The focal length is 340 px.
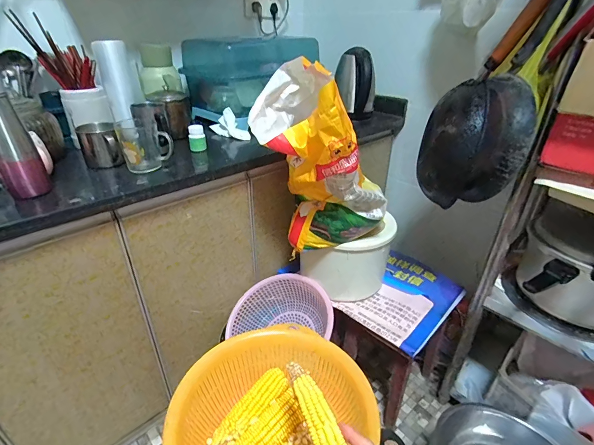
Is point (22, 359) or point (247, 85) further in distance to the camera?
point (247, 85)

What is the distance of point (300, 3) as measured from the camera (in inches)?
55.90

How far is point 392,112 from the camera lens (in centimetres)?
126.7

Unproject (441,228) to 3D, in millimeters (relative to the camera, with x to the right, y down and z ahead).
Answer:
(596, 26, 1390)

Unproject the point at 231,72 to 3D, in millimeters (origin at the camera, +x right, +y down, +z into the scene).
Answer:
(-195, -450, 1011)

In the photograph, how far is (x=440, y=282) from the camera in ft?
3.647

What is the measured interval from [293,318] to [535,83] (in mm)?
851

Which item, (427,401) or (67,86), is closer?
(67,86)

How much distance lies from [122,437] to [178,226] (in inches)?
27.04

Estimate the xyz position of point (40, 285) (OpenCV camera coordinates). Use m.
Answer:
(-0.505, 0.125, 0.665)

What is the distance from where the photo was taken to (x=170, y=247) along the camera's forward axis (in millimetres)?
841

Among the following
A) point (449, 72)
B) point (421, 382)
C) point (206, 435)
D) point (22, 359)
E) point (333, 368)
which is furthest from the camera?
point (421, 382)

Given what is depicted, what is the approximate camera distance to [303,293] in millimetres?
1075

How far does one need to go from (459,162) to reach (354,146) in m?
0.231

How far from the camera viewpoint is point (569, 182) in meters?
0.652

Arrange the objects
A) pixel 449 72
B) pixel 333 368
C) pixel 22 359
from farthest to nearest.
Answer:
pixel 449 72
pixel 22 359
pixel 333 368

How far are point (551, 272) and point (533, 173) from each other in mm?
225

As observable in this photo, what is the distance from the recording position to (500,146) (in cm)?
65.5

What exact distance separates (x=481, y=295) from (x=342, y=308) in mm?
376

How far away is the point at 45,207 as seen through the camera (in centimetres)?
68.4

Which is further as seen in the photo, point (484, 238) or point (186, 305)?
point (484, 238)

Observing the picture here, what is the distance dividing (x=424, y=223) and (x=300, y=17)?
1.027 meters

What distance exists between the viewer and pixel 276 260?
1119 mm
